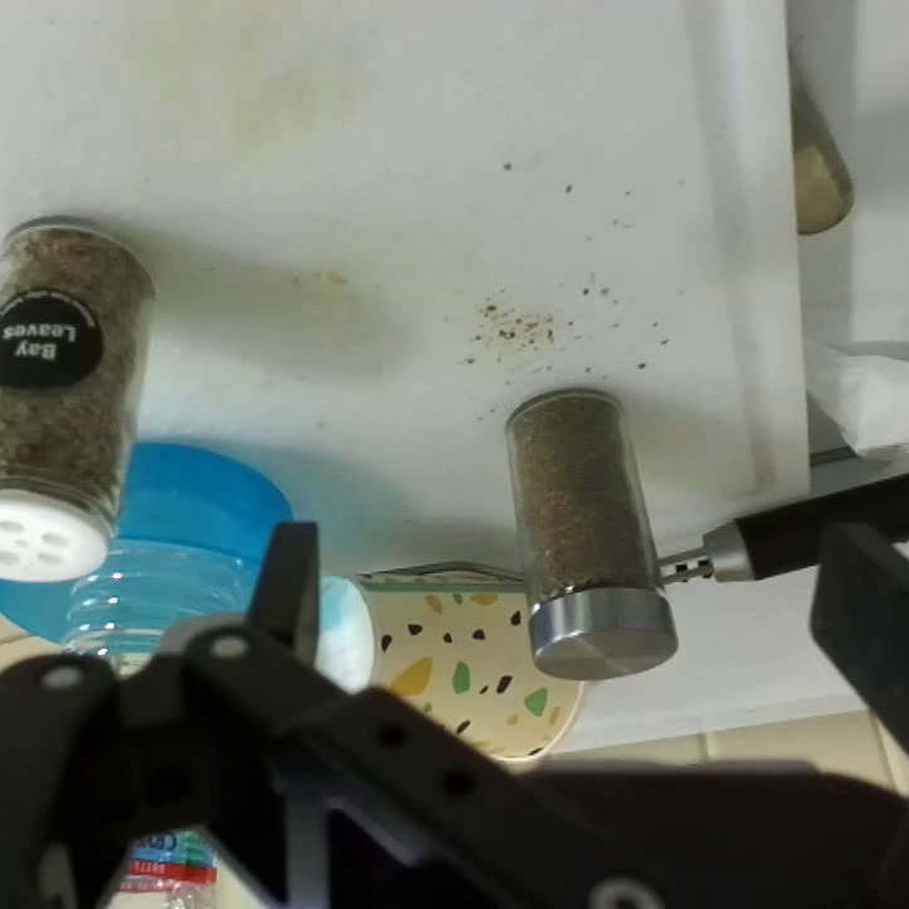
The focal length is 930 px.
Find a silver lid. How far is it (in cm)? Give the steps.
Location: (604, 634)
Edges: (531, 646), (671, 620)
Apparent span = √((671 - 531)² + (646 - 620)²) = 142 px
Actual span ≈ 4.2 cm
Distance = focal length × actual span / apparent span = 930 × 4.2 / 142 = 27.5 cm
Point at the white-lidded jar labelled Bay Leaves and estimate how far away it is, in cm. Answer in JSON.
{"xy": [48, 379], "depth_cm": 21.6}
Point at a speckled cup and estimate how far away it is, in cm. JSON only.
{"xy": [458, 658], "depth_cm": 36.3}
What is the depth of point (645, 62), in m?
0.215
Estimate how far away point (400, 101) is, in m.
0.221
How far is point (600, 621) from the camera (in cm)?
27.4
